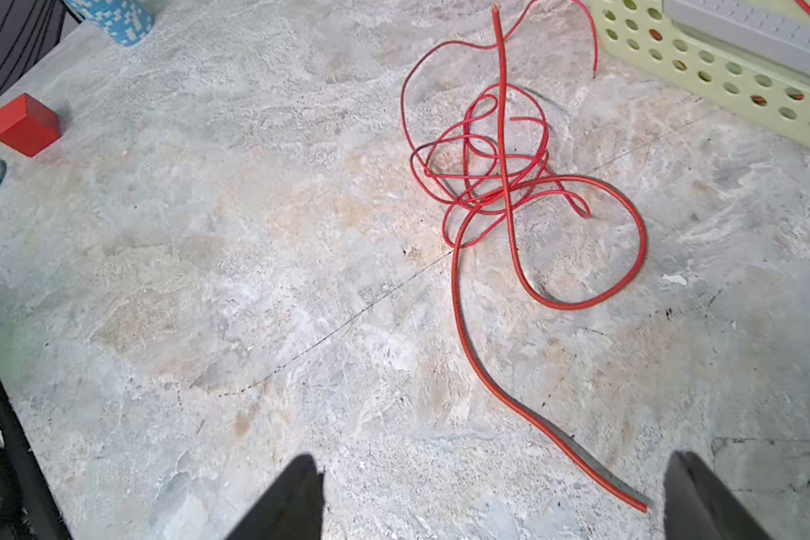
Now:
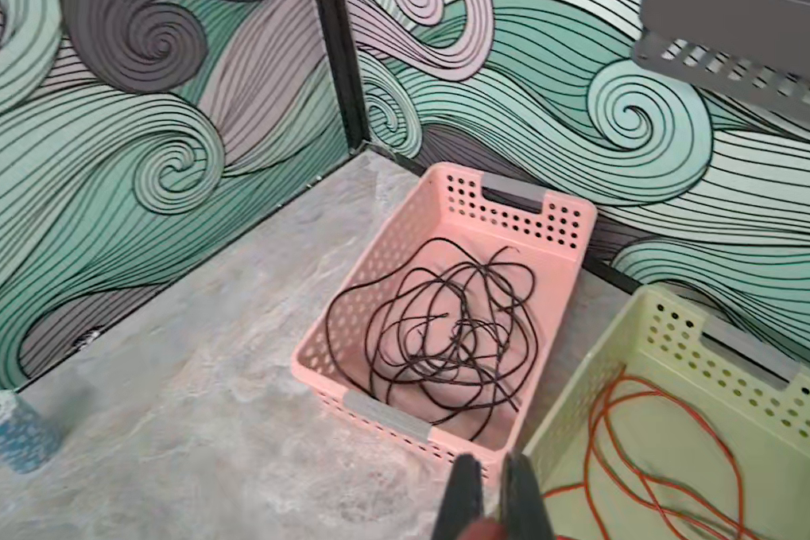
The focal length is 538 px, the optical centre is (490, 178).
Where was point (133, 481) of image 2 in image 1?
[224, 33]
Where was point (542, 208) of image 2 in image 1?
out of view
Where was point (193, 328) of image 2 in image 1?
out of view
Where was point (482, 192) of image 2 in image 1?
out of view
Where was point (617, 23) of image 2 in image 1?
out of view
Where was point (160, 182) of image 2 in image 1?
out of view
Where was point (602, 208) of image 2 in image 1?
out of view
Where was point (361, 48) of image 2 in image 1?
out of view
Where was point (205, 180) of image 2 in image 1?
out of view
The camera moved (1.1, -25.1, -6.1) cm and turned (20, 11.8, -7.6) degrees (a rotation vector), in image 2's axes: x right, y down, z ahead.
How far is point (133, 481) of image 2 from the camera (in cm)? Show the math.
Same point in image 1: (224, 33)
Lens distortion: small, but non-square pixels can throw off triangulation
Depth ≈ 48.0 cm
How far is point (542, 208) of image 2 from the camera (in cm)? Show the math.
Same point in image 1: out of view, so can't triangulate
Depth ≈ 63.5 cm
